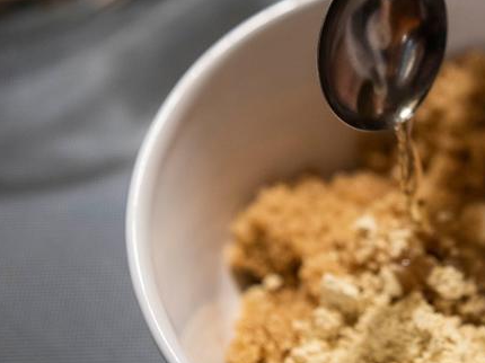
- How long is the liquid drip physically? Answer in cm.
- approximately 2.5 centimeters
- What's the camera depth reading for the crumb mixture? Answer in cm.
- approximately 32.4 centimeters
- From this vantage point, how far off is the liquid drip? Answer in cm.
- approximately 34.0 centimeters
